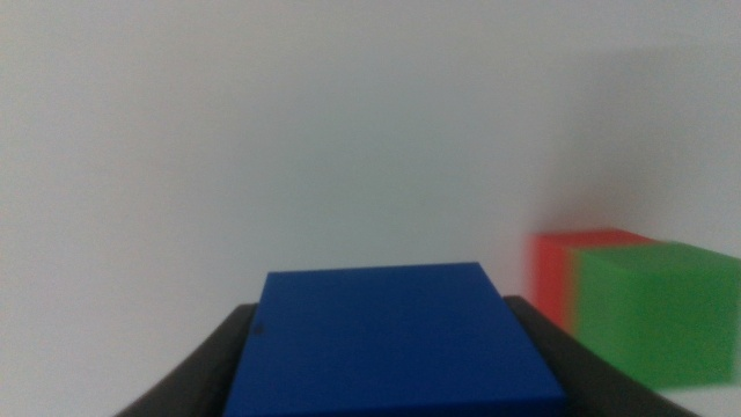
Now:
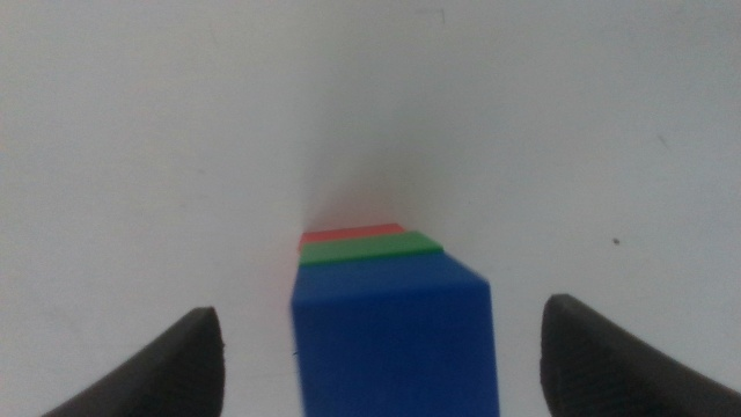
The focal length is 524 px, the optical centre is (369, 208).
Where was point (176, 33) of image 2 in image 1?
[472, 49]
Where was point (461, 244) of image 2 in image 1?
[702, 246]
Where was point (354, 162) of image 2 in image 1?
[614, 168]
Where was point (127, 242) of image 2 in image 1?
[419, 232]
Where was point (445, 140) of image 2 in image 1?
[695, 151]
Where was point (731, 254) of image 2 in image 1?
out of view
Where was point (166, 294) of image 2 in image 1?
hidden
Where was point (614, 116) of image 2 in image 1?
out of view
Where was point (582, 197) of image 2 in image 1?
out of view
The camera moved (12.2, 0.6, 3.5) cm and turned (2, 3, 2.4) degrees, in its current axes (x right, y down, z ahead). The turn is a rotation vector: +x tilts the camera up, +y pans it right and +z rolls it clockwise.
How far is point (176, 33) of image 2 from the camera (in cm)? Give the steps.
In image 1: (472, 49)
Lens distortion: small
With the camera's turn undone = (472, 49) rotated by (-2, -3, -2.4) degrees = (437, 67)
Shift in x = 437 - 176 = 261 px
Pixels from centre = 437 - 369 = 68 px
Depth = (focal length * move right - pixels from centre * move ahead) / shift = (524 * 12.2 - 68 * 3.5) / 261 = (6392.8 - 238) / 261 = 6154.8 / 261 = 23.6 cm
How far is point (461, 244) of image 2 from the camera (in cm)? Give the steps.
In image 1: (702, 246)
Lens distortion: small
With the camera's turn undone = (702, 246) rotated by (-2, -3, -2.4) degrees = (667, 250)
Shift in x = 667 - 461 = 206 px
Pixels from centre = 667 - 369 = 298 px
Depth = (focal length * move right - pixels from centre * move ahead) / shift = (524 * 12.2 - 298 * 3.5) / 206 = (6392.8 - 1043) / 206 = 5349.8 / 206 = 26.0 cm
